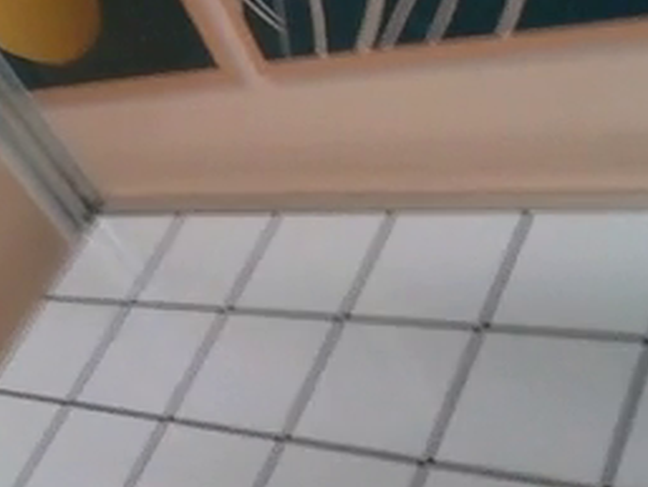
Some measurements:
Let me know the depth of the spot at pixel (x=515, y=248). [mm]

677

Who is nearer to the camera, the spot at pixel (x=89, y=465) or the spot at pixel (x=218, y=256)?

spot at pixel (x=89, y=465)

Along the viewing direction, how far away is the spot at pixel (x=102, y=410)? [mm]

720

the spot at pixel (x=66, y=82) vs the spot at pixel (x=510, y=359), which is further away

spot at pixel (x=66, y=82)

